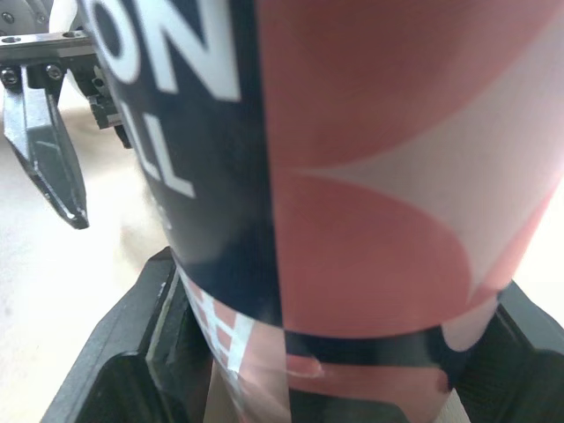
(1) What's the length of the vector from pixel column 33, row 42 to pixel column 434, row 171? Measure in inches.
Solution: 6
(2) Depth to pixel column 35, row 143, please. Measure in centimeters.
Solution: 11
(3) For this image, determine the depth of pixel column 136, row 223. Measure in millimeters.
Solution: 138
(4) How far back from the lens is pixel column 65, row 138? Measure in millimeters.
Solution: 127
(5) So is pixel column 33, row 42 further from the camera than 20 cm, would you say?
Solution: no
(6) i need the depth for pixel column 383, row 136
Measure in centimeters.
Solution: 4
